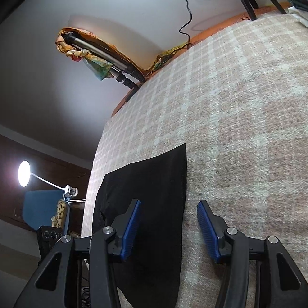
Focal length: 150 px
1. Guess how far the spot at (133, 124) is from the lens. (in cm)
32.1 cm
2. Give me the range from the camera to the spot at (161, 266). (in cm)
10.3 cm
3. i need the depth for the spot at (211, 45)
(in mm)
197 mm
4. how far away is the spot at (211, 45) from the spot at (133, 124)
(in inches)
9.1 in
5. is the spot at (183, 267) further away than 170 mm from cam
No
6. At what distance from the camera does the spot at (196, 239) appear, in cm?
10.6 cm
